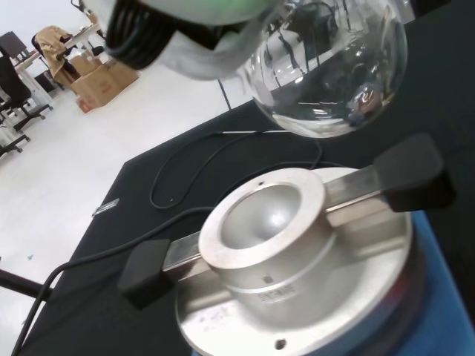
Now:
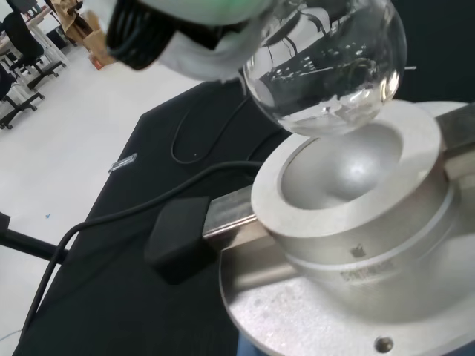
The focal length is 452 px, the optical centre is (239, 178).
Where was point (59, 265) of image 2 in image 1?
[44, 302]
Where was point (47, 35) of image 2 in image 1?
[35, 78]
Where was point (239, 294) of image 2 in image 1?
[189, 315]
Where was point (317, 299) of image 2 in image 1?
[243, 315]
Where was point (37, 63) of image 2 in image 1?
[24, 105]
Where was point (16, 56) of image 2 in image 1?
[4, 99]
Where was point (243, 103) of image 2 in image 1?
[215, 153]
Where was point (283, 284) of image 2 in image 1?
[221, 305]
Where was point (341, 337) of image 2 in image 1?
[255, 341]
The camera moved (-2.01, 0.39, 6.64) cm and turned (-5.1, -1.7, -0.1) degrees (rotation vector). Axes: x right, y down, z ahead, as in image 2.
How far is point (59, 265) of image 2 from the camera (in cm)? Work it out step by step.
Match in image 1: (44, 302)
Lens distortion: small
Without the rotation = (44, 302) rotated by (5.1, 1.7, 0.1) degrees = (63, 258)
Disparity in y = 258 - 265 = -7 px, too small to triangulate
Depth ≈ 52.4 cm
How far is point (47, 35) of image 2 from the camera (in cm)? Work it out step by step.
Match in image 1: (35, 78)
Lens distortion: small
Without the rotation = (35, 78) rotated by (5.1, 1.7, 0.1) degrees = (46, 36)
Disparity in x = 46 - 47 = -1 px, too small to triangulate
Depth ≈ 623.1 cm
